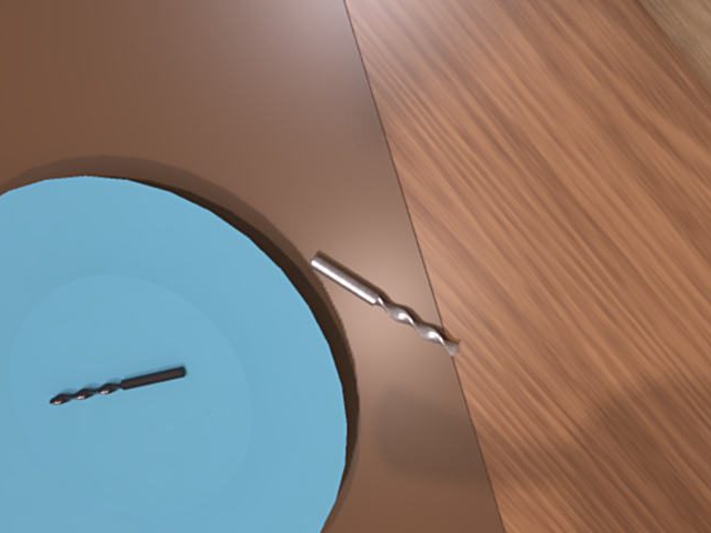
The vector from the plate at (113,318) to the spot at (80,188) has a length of 5.9 cm.
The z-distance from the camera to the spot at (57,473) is 36.2 cm.
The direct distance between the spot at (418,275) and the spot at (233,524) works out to 13.9 cm.
